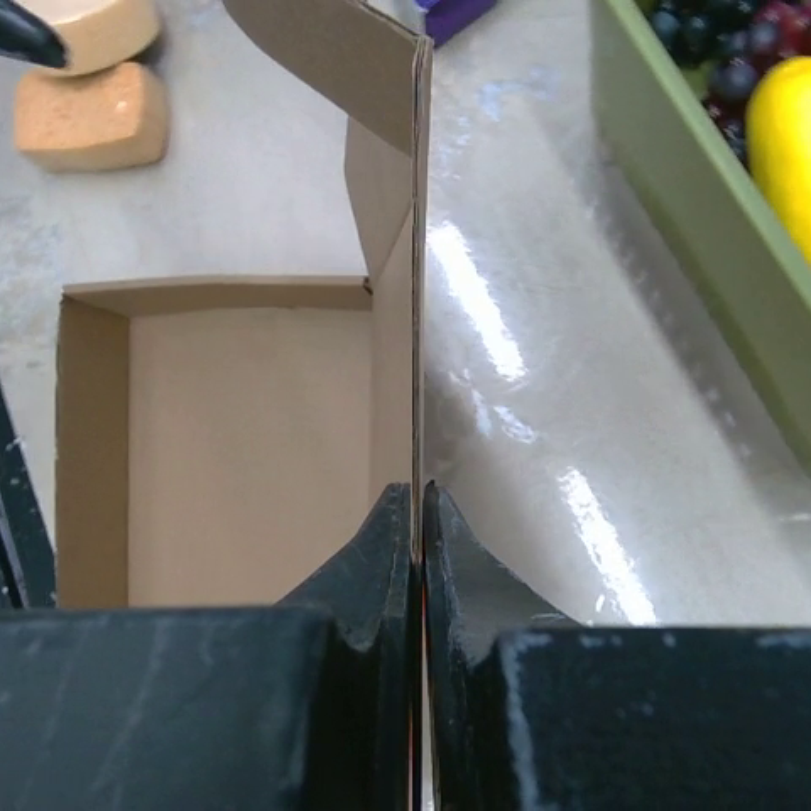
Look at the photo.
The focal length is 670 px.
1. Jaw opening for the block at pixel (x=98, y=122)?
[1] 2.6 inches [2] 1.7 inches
1
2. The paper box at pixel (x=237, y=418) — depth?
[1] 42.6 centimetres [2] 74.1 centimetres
1
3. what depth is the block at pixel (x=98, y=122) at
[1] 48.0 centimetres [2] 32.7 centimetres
1
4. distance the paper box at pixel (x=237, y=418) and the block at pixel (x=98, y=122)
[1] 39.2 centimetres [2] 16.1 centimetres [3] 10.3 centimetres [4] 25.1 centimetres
4
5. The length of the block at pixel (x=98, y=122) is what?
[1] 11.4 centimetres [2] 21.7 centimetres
1
